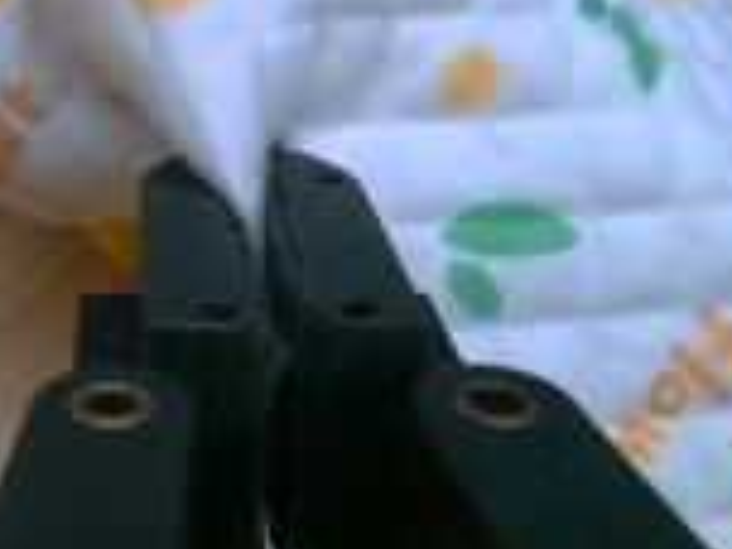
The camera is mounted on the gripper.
the surface at (74,7) distance from viewpoint (cm): 9.5
quilted garment in view: 1.
